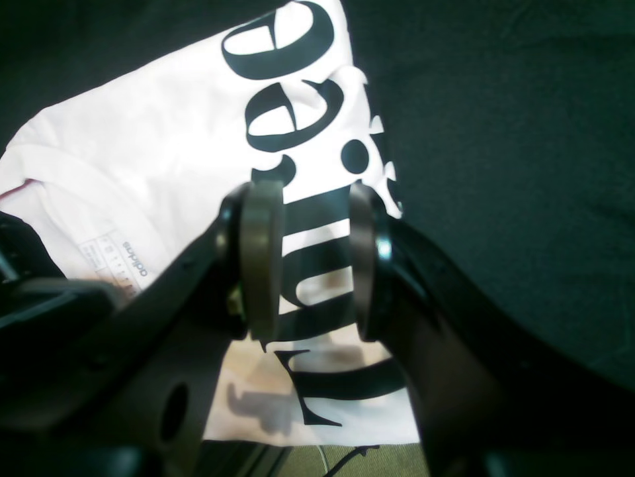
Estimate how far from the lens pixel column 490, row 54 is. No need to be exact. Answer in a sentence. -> The photo places pixel column 490, row 54 at a depth of 7 inches.
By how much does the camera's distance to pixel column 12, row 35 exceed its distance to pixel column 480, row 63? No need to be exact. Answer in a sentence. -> Seen from the camera, pixel column 12, row 35 lies further off than pixel column 480, row 63 by about 3 inches.
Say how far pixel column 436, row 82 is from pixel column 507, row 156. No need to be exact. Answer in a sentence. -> The distance of pixel column 436, row 82 from pixel column 507, row 156 is about 2 inches.
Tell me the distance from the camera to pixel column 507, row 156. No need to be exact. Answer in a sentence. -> Looking through the camera, pixel column 507, row 156 is about 7 inches away.
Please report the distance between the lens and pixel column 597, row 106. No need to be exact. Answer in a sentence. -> The camera is separated from pixel column 597, row 106 by 7 inches.
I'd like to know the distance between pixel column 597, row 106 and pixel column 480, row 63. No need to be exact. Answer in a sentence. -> Going straight from pixel column 597, row 106 to pixel column 480, row 63 covers 2 inches.
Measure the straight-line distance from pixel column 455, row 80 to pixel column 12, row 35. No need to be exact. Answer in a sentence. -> The Euclidean distance from pixel column 455, row 80 to pixel column 12, row 35 measures 13 inches.
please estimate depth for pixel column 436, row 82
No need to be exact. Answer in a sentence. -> The camera sees pixel column 436, row 82 at a depth of 7 inches.
